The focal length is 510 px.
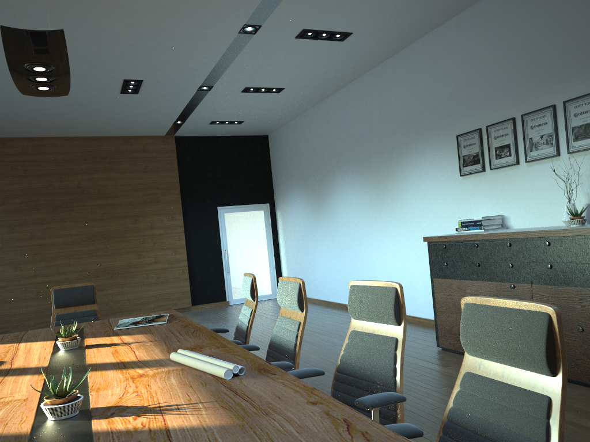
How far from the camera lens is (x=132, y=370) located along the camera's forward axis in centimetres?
253

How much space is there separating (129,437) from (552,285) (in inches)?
143

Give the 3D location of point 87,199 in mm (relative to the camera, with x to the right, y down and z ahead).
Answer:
(-4065, -873, 9989)

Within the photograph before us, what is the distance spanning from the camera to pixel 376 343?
2.48 m

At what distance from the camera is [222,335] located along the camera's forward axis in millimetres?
7651

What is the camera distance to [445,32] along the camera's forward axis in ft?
19.8

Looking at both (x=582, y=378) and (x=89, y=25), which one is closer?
(x=582, y=378)

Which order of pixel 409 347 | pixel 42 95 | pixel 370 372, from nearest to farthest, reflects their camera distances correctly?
pixel 370 372, pixel 42 95, pixel 409 347

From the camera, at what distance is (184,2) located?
16.0 ft

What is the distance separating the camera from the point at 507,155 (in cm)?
533

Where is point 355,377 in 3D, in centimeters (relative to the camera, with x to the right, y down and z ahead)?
(30, 66, 254)

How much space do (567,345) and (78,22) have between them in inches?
212

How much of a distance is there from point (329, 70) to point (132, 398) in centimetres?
630

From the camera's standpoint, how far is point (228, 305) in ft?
36.4

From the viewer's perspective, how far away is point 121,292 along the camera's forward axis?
10195 mm

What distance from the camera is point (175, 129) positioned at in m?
10.1

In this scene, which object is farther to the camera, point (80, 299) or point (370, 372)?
point (80, 299)

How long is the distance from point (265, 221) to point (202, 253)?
1.62m

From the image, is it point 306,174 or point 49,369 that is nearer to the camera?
point 49,369

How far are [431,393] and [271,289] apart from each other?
7.61 meters

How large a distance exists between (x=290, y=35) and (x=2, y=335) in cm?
433

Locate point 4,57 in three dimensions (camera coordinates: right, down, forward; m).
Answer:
(-3.30, -2.12, 5.80)

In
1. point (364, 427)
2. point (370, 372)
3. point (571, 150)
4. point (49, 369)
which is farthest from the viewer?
point (571, 150)
